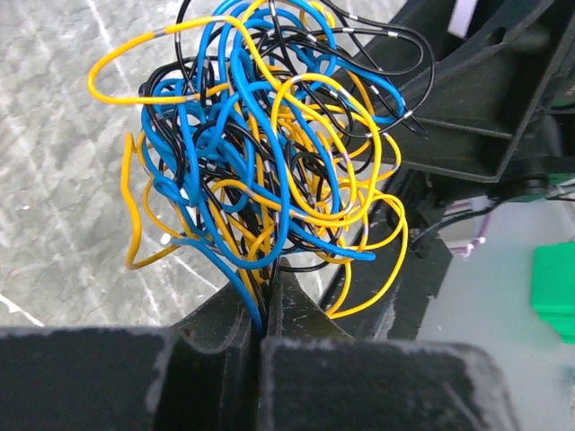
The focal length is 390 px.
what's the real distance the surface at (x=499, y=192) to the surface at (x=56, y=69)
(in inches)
14.8 in

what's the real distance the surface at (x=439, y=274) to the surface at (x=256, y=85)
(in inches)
15.8 in

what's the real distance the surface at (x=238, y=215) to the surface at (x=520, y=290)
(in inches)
22.8 in

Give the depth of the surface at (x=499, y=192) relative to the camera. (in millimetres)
370 mm

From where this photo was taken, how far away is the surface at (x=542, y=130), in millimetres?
334 mm

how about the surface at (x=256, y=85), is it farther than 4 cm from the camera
Yes

